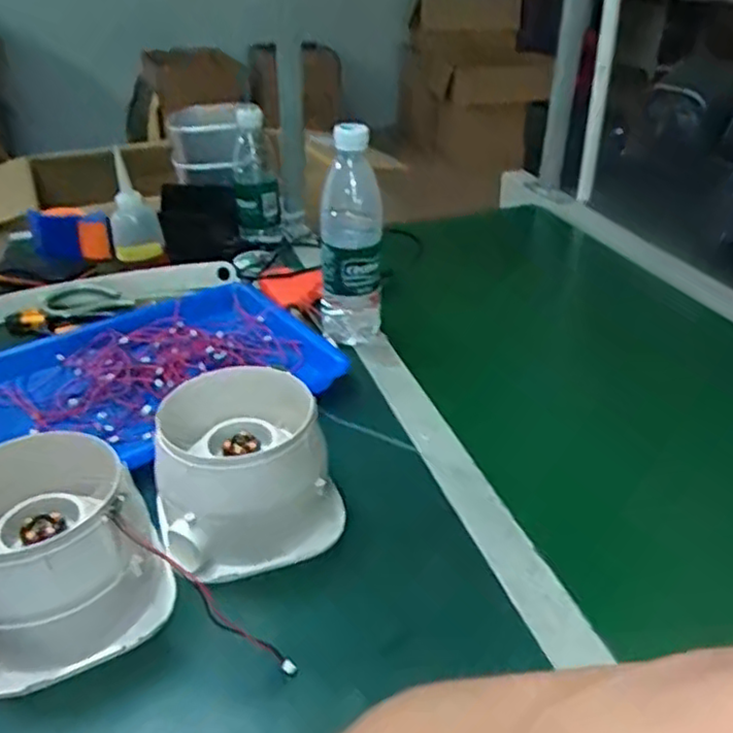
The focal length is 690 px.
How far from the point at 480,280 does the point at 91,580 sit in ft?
2.167

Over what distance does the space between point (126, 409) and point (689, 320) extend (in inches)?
33.91

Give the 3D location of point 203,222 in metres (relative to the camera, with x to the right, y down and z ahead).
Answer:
(-0.218, -0.193, 0.926)

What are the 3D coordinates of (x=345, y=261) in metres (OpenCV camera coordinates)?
(-0.021, -0.107, 0.706)

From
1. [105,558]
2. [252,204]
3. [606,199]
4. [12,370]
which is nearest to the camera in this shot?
[105,558]

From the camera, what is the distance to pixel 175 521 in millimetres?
491

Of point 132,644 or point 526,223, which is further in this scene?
point 526,223

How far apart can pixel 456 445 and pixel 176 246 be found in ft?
1.614

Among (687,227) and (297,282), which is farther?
(687,227)

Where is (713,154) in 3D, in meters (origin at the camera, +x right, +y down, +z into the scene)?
(0.550, -0.336, 1.094)

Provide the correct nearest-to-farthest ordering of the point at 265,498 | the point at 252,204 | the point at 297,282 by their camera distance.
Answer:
1. the point at 265,498
2. the point at 297,282
3. the point at 252,204

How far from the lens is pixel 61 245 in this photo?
919mm

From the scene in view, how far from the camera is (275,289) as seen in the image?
823 millimetres

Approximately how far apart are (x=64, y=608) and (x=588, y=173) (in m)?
0.974

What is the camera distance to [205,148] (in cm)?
97.7

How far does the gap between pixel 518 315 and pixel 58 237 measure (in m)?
0.642

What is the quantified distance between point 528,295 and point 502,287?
60 mm

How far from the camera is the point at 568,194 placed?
3.677 feet

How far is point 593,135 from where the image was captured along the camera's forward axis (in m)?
1.068

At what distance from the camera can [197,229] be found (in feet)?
3.021

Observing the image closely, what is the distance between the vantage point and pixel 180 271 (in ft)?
2.808

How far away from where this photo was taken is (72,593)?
42.6 cm

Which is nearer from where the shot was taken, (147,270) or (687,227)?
(147,270)
